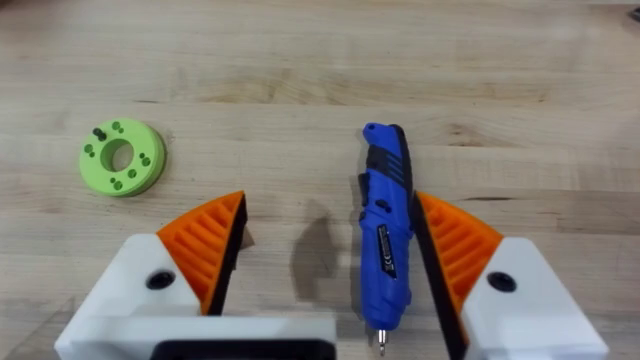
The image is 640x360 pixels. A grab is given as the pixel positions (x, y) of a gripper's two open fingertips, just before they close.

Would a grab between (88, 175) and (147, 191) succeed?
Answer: No

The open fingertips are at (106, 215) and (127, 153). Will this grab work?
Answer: Yes

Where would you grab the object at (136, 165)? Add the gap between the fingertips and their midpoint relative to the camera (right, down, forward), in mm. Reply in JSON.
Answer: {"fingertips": [[128, 157], [149, 117]], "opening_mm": 51, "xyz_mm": [-212, -43, 419]}

